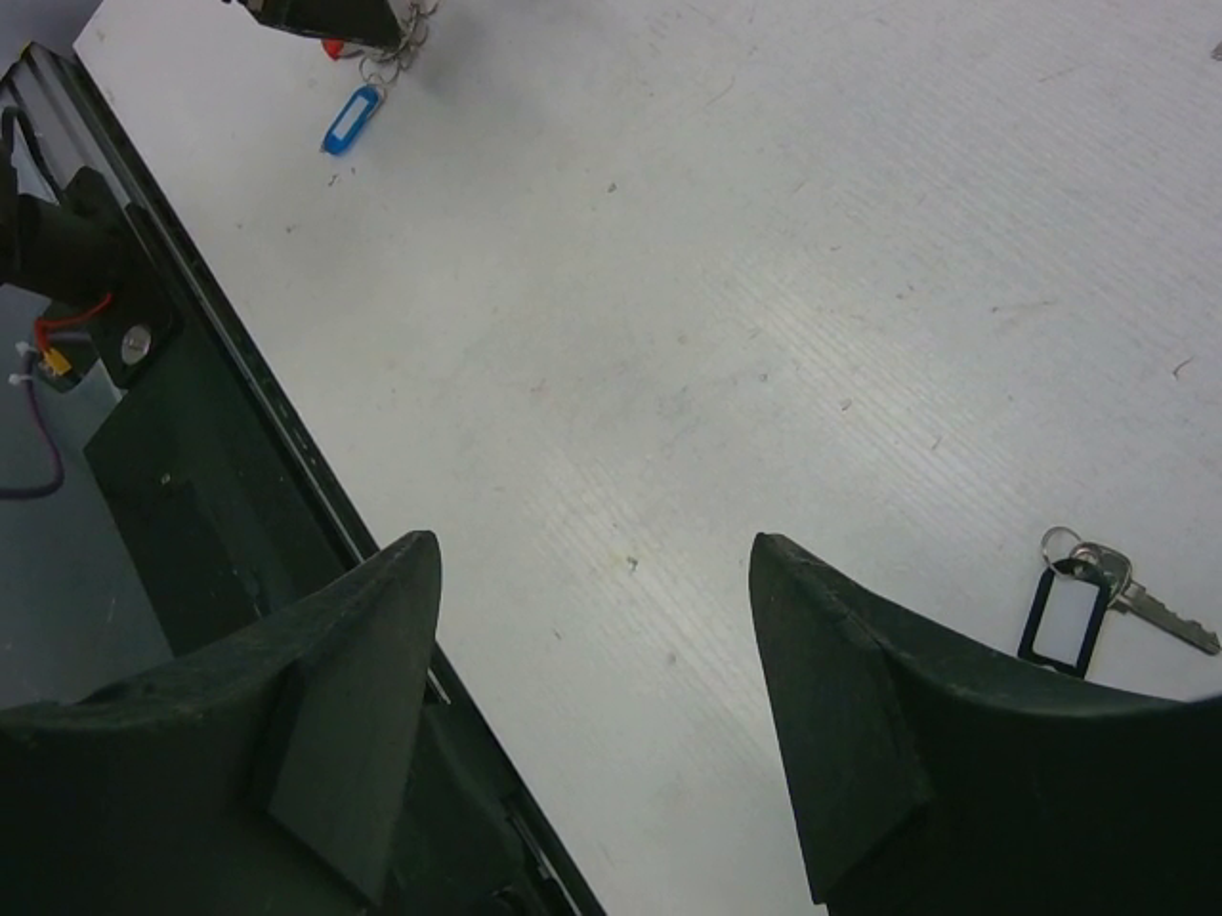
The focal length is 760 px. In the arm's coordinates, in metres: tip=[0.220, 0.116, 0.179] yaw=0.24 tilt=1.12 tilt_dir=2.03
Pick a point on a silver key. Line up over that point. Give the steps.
Silver key: pixel (1131, 596)
Where the gripper would land: (779, 583)
Gap right in the picture ≈ 0.124 m
Gap up in the picture ≈ -0.008 m
Picture right, in the arm's axes = (cos(yaw), sin(yaw)) = (cos(0.24), sin(0.24)) = (0.971, 0.238)
Picture up, in the arm's axes = (-sin(yaw), cos(yaw)) = (-0.238, 0.971)
Move = gap right · picture right + gap up · picture up = 0.124 · (0.971, 0.238) + (-0.008) · (-0.238, 0.971) = (0.122, 0.022) m
Goal = tip + move = (0.220, 0.116) + (0.122, 0.022) = (0.342, 0.138) m
Length of the move = √(0.122² + 0.022²) = 0.124 m
Lined up before the move (within 0.02 m)? 0.124 ≥ 0.02, so no
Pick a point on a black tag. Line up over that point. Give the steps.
Black tag: pixel (1075, 567)
Where the gripper would land: (779, 583)
Gap right in the picture ≈ 0.108 m
Gap up in the picture ≈ 0.003 m
Picture right, in the arm's axes = (cos(yaw), sin(yaw)) = (cos(0.24), sin(0.24)) = (0.971, 0.238)
Picture up, in the arm's axes = (-sin(yaw), cos(yaw)) = (-0.238, 0.971)
Move = gap right · picture right + gap up · picture up = 0.108 · (0.971, 0.238) + 0.003 · (-0.238, 0.971) = (0.104, 0.029) m
Goal = tip + move = (0.220, 0.116) + (0.104, 0.029) = (0.324, 0.145) m
Length of the move = √(0.104² + 0.029²) = 0.108 m
Lined up before the move (within 0.02 m)? 0.108 ≥ 0.02, so no
